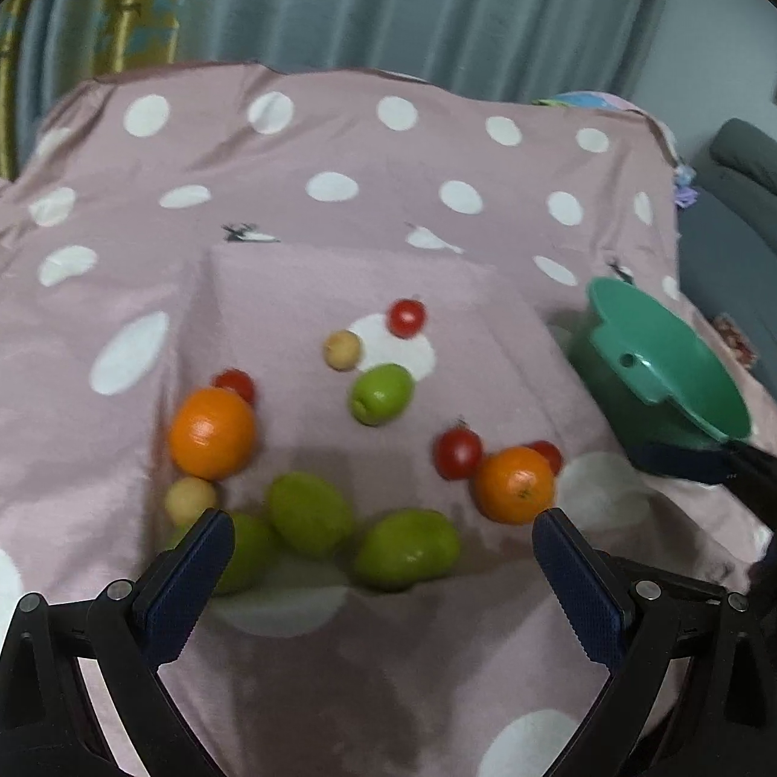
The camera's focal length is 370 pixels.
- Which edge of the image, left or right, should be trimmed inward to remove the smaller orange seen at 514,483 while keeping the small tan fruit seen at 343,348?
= right
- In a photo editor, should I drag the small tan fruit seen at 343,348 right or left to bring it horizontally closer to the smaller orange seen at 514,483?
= right
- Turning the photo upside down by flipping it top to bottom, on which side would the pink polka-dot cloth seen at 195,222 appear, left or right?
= left
